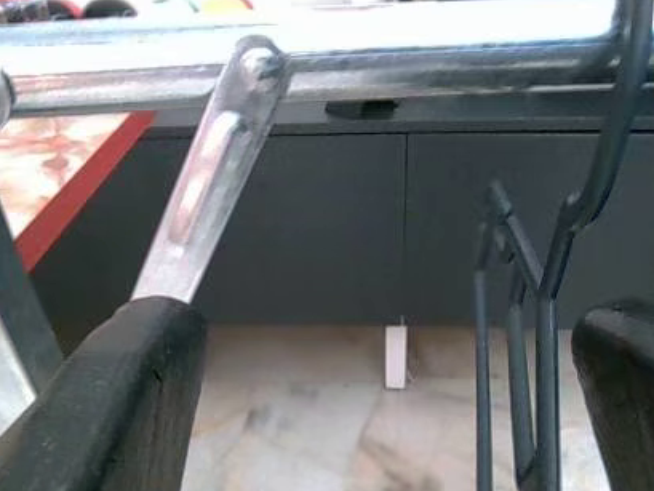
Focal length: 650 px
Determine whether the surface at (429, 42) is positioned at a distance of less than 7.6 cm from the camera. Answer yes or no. no
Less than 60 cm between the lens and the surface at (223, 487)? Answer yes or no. no
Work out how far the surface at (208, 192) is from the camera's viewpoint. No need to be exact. 17 cm
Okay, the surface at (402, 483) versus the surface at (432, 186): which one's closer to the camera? the surface at (432, 186)
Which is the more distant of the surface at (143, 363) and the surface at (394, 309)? the surface at (394, 309)
